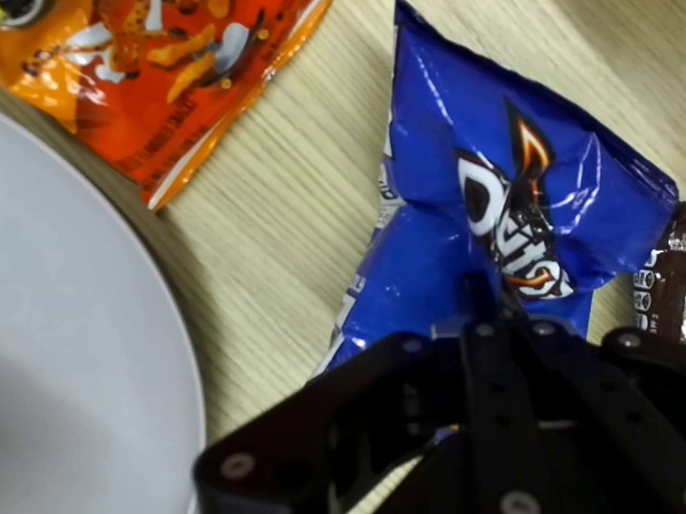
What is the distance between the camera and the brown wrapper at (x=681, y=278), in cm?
Maybe 18.8 centimetres.
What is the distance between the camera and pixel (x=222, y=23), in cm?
Maybe 17.0 centimetres.
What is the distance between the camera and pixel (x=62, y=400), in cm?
Maybe 21.7 centimetres.
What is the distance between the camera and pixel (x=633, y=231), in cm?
Maybe 14.1 centimetres.
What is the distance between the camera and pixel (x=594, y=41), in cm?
Maybe 18.4 centimetres.
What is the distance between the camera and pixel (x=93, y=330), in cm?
Maybe 20.9 centimetres.
